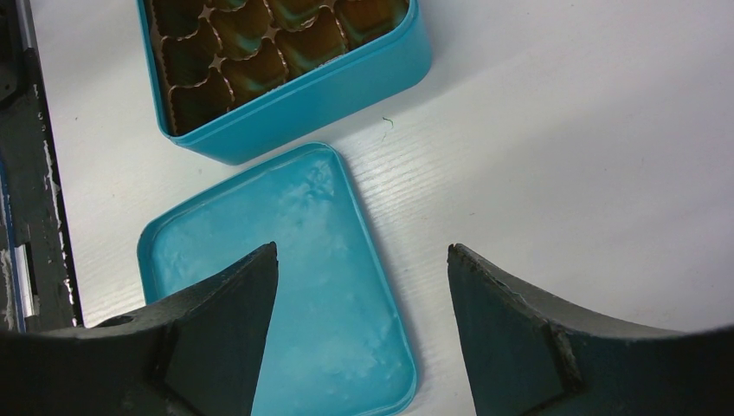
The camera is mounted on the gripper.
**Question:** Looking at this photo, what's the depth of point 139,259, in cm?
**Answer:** Roughly 29.6 cm.

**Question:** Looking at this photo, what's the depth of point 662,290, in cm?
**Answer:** Roughly 19.8 cm.

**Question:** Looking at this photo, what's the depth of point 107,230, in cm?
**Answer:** Roughly 32.6 cm.

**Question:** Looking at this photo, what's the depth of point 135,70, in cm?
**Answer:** Roughly 34.5 cm.

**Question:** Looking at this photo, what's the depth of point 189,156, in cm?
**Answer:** Roughly 31.0 cm.

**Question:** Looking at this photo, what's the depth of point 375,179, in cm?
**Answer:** Roughly 25.7 cm.

